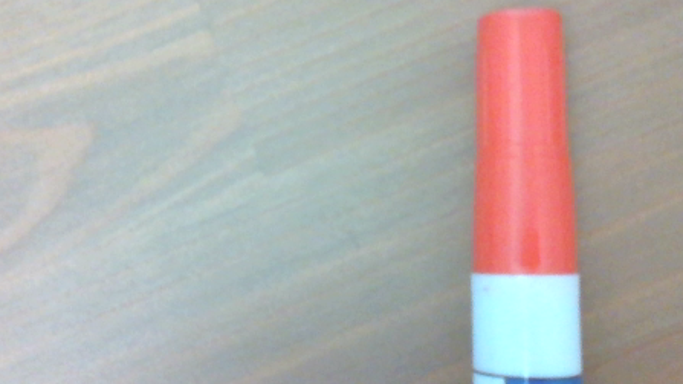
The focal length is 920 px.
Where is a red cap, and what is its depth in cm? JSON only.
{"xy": [524, 187], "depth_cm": 13.6}
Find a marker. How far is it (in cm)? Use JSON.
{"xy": [524, 271], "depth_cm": 13.3}
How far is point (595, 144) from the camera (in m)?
0.150
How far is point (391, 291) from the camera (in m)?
0.151
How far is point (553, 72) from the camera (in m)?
0.141
